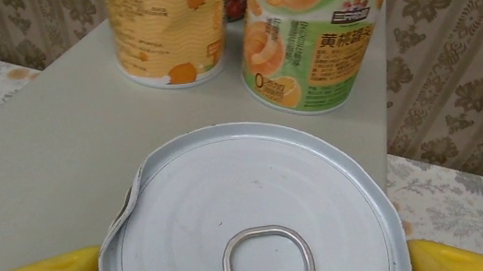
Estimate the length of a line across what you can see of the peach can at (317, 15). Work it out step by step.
True size ≈ 7.0 cm
Edges: (246, 8), (377, 22)
Apparent size = √((377 − 246)² + (22 − 8)²) = 132 px
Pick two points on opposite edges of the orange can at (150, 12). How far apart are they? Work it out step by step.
True size ≈ 6.4 cm
Edges: (108, 12), (224, 12)
Apparent size = 224 − 108 = 116 px
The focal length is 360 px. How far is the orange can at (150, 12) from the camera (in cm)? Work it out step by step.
Distance from the camera = focal length × true size / apparent size = 360 × 6.4 / 116 = 19.9 cm
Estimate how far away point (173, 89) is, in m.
0.218
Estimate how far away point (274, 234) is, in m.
0.089
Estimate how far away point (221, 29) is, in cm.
21.1
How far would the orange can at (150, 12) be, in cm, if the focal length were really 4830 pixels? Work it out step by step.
Distance from the camera = focal length × true size / apparent size = 4830 × 6.4 / 116 = 266.5 cm
